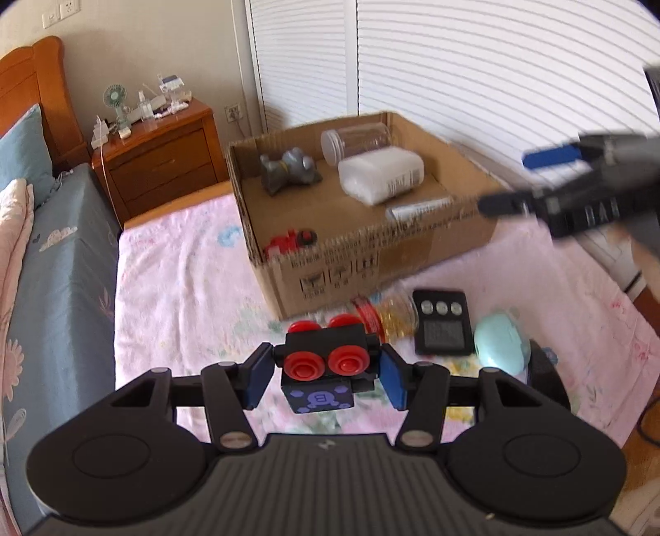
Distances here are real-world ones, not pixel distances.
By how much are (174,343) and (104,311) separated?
430 mm

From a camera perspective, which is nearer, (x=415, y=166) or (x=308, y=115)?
(x=415, y=166)

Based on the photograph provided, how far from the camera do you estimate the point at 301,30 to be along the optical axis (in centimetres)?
78.7

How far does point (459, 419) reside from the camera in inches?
8.01

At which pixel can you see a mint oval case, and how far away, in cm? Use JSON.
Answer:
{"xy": [499, 344], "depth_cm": 21.9}

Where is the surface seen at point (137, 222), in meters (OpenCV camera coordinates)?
(-0.283, -0.082, 0.391)

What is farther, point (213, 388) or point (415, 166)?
point (415, 166)

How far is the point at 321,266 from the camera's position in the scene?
23.5 centimetres

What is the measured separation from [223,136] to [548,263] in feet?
4.97

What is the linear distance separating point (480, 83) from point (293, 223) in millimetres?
466

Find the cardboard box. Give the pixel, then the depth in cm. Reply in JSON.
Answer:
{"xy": [371, 264], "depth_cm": 25.8}

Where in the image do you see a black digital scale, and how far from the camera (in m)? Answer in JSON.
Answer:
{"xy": [444, 328], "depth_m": 0.249}

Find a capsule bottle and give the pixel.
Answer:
(384, 316)

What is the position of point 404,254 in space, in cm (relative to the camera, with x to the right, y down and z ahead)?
(6.7, -2.0, 26.5)

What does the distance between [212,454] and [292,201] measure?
340 millimetres

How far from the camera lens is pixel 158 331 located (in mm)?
271

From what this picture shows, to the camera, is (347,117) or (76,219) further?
(76,219)

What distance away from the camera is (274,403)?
224 mm

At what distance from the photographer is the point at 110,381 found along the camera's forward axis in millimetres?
409

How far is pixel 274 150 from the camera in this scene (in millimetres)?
397

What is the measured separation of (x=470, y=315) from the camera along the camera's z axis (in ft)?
0.87
